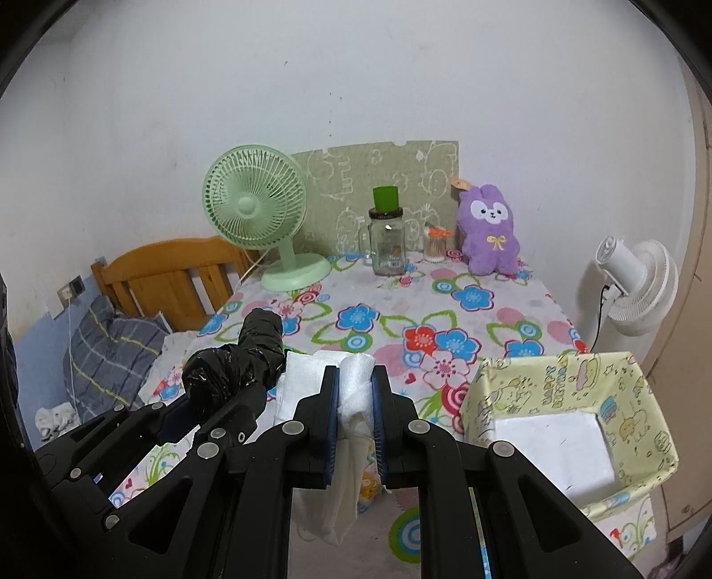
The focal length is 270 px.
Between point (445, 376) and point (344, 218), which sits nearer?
point (445, 376)

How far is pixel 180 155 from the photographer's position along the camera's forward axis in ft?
1.993

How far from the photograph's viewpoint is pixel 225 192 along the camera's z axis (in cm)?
43.9

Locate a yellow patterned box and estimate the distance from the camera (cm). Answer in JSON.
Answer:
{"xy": [574, 401], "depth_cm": 21.6}

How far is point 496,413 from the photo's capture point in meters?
0.248

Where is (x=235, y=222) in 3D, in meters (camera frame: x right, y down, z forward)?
(-0.224, -0.159, 0.471)

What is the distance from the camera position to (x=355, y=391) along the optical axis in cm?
10.2

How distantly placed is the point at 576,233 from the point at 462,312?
52.2cm

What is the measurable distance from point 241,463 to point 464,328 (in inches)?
15.90

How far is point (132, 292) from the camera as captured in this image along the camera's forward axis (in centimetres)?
92.7

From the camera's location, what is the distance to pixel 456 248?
2.212 feet

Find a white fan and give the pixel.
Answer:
(636, 285)

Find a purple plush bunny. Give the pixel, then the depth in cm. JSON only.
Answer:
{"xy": [489, 235], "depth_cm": 51.8}

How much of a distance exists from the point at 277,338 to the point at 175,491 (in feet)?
0.429

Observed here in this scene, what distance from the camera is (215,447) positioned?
6.7cm

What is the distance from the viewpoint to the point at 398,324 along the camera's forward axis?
0.448 meters

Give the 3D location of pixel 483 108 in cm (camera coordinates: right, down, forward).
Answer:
(30.5, -46.4, 46.7)

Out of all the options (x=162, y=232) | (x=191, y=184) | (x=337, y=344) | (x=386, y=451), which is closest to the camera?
(x=386, y=451)

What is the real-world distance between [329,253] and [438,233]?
0.307 m

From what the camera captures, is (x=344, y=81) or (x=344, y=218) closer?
(x=344, y=81)
